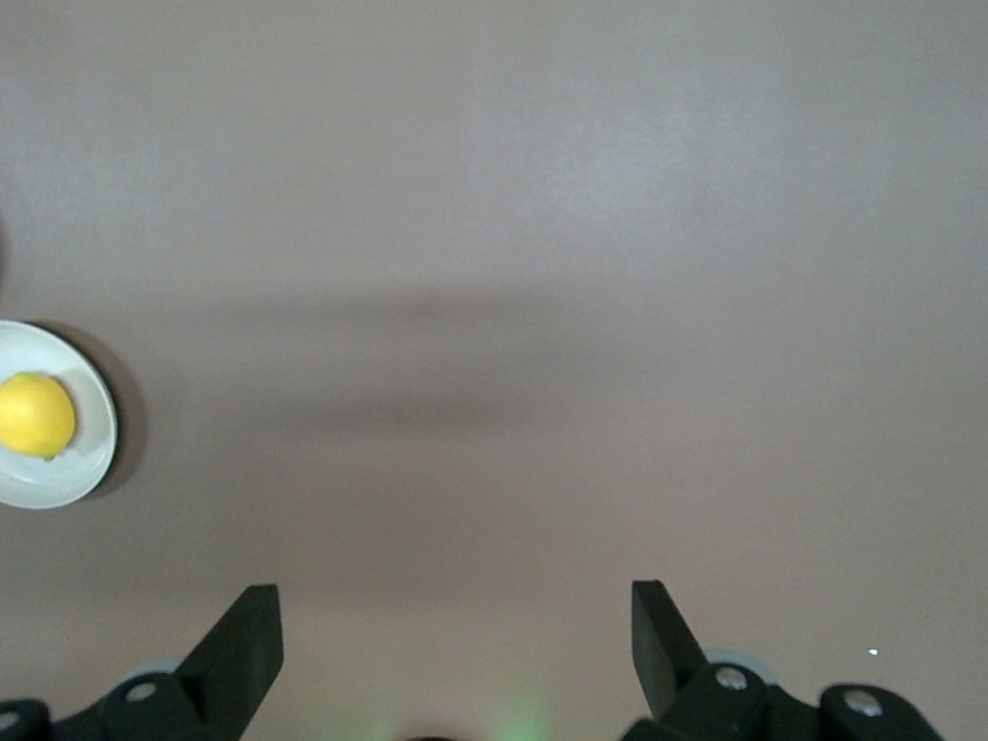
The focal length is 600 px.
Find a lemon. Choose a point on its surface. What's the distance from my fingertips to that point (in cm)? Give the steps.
Where the fingertips would meet: pixel (458, 590), depth ≈ 16.4 cm
Lemon: pixel (36, 405), depth ≈ 57.3 cm
Ahead = object depth - fingertip depth = 57.3 - 16.4 = 40.9 cm
Right of the fingertips ≈ -43.6 cm
Down from the fingertips ≈ -2.8 cm
Distance = √(ahead² + right² + down²) = √(40.9² + (-43.6)² + (-2.8)²) = 59.8 cm
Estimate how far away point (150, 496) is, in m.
0.647
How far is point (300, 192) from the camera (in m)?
0.557
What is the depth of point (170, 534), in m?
0.657
